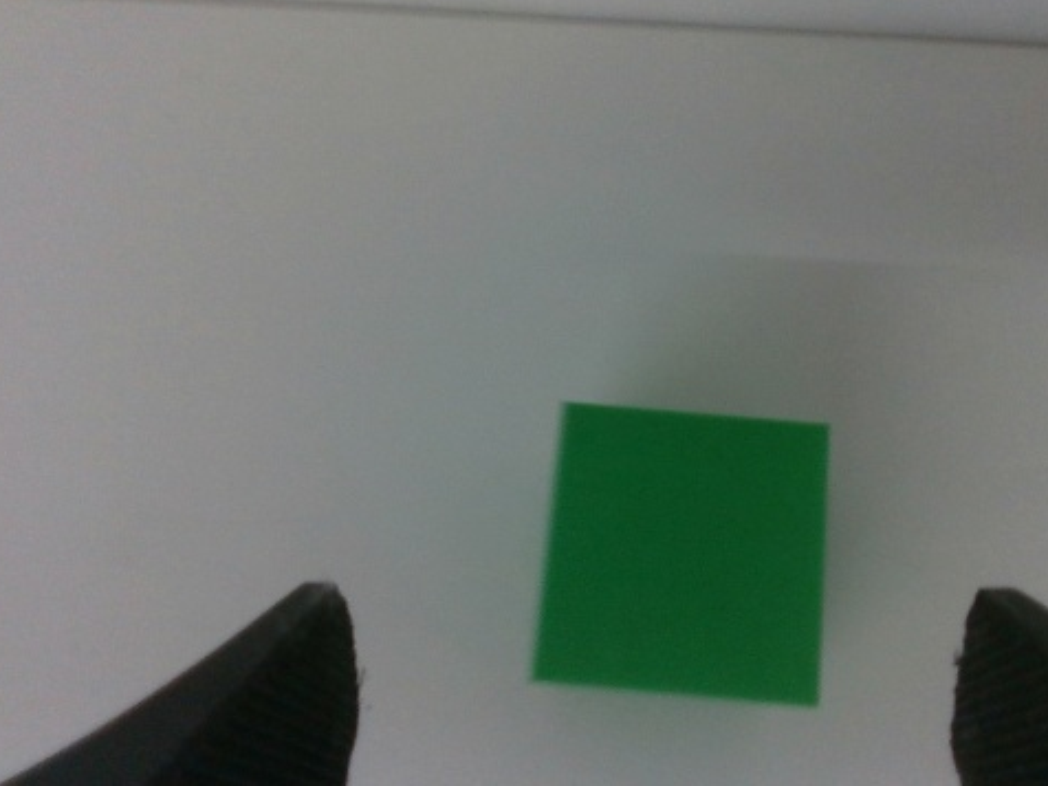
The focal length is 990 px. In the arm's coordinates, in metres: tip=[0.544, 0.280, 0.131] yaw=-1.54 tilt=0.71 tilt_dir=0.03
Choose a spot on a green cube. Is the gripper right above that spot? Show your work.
Green cube: pixel (685, 553)
Going straight down, the gripper lands at: (637, 695)
Error right in the picture ≈ 0.010 m
Error up in the picture ≈ 0.025 m
Picture right, in the arm's axes = (cos(yaw), sin(yaw)) = (cos(-1.54), sin(-1.54)) = (0.031, -1.000)
Picture up, in the arm's axes = (-sin(yaw), cos(yaw)) = (1.000, 0.031)
Move = error right × picture right + error up × picture up = 0.010 × (0.031, -1.000) + 0.025 × (1.000, 0.031) = (0.025, -0.009) m
New position = tip + move = (0.544, 0.280) + (0.025, -0.009) = (0.569, 0.271) m
Length of the move = √(0.025² + (-0.009)²) = 0.027 m
Lined up (within 0.02 m)? 0.027 ≥ 0.02, so no
